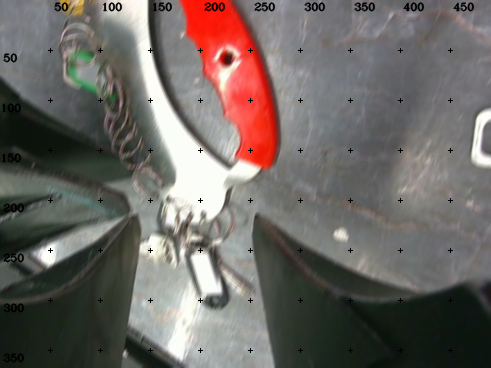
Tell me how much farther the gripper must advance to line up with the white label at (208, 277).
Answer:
0.7 cm.
